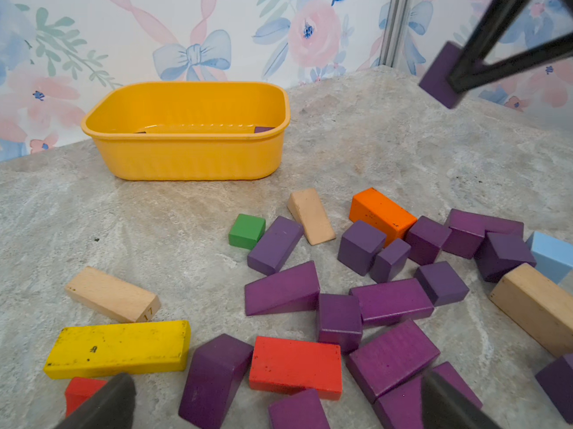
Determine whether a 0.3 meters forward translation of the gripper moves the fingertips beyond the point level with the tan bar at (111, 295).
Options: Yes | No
Yes
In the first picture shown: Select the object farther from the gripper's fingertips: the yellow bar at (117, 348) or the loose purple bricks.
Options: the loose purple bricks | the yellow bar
the yellow bar
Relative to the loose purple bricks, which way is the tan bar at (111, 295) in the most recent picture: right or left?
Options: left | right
left
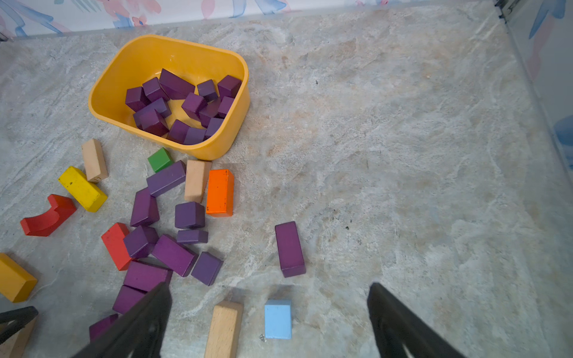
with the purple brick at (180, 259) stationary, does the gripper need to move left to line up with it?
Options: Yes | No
Yes
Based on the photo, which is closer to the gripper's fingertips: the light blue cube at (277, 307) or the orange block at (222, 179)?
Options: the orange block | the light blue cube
the light blue cube
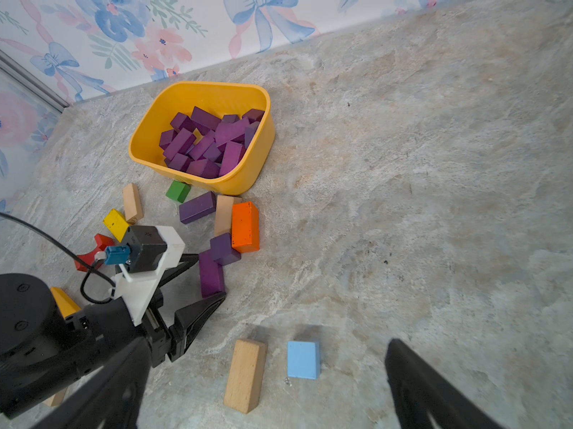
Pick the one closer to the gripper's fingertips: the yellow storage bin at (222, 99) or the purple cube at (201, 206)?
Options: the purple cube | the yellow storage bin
the purple cube
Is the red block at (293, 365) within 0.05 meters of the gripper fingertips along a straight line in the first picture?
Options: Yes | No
No
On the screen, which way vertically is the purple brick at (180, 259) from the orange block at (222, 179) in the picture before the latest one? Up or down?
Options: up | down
down
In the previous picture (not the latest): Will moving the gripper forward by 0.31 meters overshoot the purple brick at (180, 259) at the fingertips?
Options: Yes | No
Yes
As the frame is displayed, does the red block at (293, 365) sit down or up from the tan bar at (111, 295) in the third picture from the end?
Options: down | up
down
